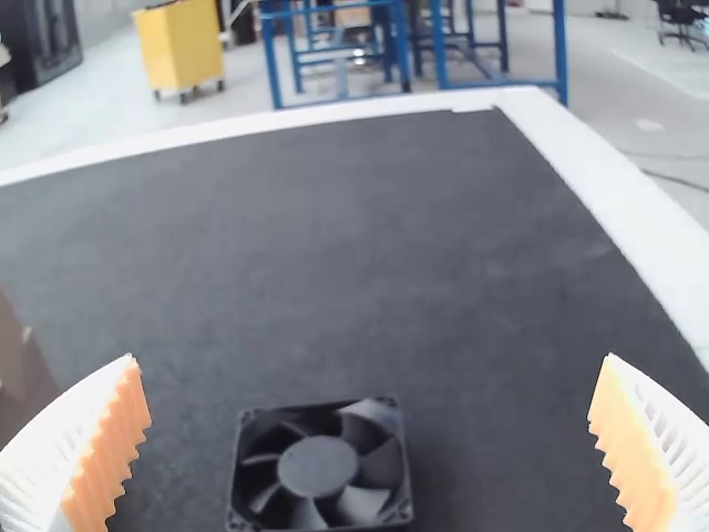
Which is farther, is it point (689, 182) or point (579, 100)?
point (579, 100)

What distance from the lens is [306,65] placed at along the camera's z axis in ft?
13.508

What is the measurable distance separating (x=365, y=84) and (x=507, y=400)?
3.868 meters

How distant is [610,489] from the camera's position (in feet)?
0.970

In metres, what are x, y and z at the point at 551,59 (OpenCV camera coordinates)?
(1.479, -1.731, 4.314)

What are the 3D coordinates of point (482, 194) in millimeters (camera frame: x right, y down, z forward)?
(130, -93, 654)

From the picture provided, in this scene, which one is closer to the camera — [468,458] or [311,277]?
[468,458]

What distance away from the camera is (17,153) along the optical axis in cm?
393.7

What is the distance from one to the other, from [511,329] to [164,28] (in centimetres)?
432.2

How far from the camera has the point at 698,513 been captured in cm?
8.0

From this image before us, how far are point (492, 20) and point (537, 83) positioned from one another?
112.10 inches

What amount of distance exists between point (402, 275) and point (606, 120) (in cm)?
319.6

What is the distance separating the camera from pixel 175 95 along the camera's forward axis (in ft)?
15.008

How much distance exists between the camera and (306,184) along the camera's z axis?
737 mm

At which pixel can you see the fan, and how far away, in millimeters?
(320, 467), 306 millimeters

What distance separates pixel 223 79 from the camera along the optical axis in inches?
177.75

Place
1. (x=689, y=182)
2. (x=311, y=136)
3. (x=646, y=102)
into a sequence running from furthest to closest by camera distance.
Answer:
(x=646, y=102) > (x=689, y=182) > (x=311, y=136)

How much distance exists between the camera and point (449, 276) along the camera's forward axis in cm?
51.4
